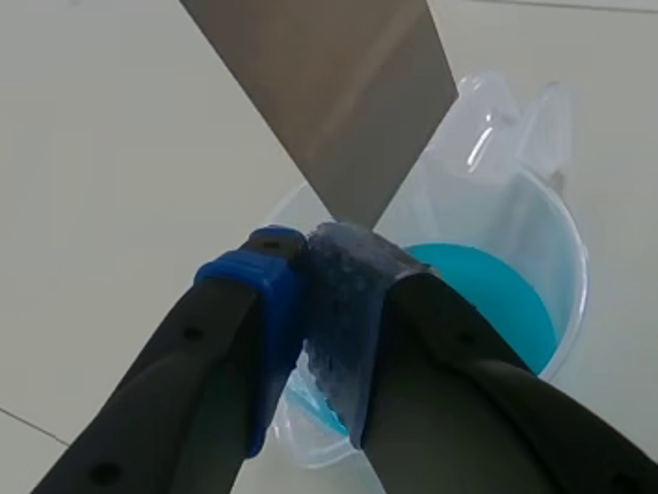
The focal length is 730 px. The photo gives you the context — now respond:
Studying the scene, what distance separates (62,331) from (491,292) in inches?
7.53

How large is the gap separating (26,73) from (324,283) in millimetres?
366

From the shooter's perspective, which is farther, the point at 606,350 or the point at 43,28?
the point at 43,28

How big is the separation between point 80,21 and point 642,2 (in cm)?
29.7

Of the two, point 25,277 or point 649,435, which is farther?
point 25,277

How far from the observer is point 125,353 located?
1.027ft

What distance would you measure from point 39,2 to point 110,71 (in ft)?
0.31

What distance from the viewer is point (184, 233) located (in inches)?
13.11

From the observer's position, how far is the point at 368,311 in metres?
0.10

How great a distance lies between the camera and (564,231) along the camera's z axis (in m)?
0.21

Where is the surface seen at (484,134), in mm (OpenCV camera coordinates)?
(46, -34, 227)

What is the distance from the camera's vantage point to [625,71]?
0.31 m

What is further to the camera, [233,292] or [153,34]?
[153,34]

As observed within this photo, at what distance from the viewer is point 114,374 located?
31.0cm

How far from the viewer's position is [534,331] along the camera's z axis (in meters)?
0.25

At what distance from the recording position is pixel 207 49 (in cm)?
38.0

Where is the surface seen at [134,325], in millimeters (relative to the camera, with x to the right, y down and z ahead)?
(-86, 35, 318)
